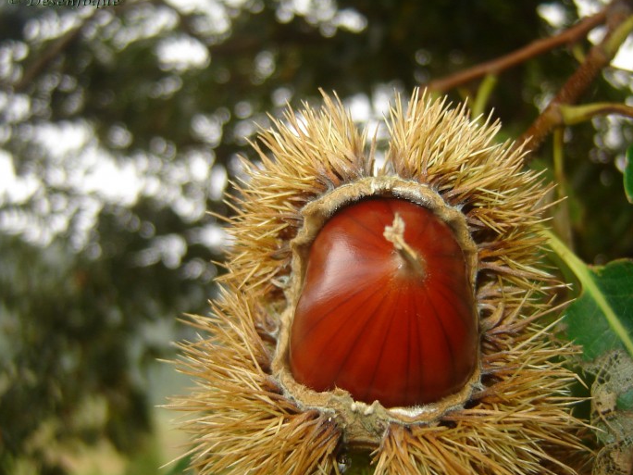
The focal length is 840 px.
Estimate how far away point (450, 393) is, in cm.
11.1
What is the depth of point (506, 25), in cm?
19.9
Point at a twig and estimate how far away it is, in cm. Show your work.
Location: (519, 54)
Edges: (428, 89), (604, 18)
Apparent size = √((604 - 428)² + (89 - 18)²) = 190 px
True size ≈ 3.4 cm
Depth = focal length · true size / apparent size = 840 · 3.4 / 190 = 15.0 cm
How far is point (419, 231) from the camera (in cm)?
11.2
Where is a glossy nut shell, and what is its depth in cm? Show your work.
Location: (385, 307)
Edges: (385, 196), (385, 406)
Apparent size = 406 - 196 = 210 px
True size ≈ 2.7 cm
Depth = focal length · true size / apparent size = 840 · 2.7 / 210 = 10.8 cm
